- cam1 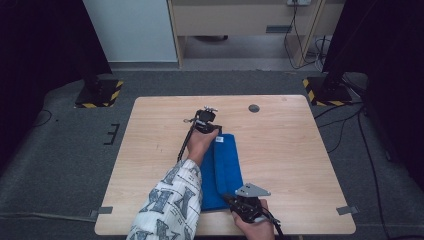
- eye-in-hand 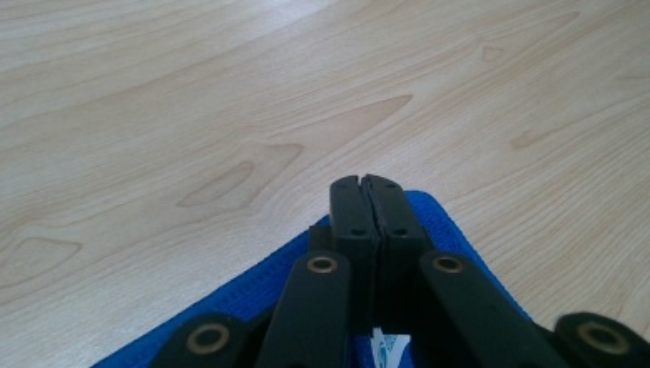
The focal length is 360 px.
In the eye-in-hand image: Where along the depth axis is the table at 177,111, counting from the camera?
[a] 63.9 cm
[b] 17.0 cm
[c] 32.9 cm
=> b
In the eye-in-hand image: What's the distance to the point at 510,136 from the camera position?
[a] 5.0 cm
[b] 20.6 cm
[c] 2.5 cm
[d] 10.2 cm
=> b
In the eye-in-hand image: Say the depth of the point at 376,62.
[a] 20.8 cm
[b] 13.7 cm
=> a
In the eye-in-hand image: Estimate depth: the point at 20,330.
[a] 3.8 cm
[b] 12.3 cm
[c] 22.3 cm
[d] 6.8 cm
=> b
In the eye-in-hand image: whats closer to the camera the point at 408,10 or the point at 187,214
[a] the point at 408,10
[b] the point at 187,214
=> b
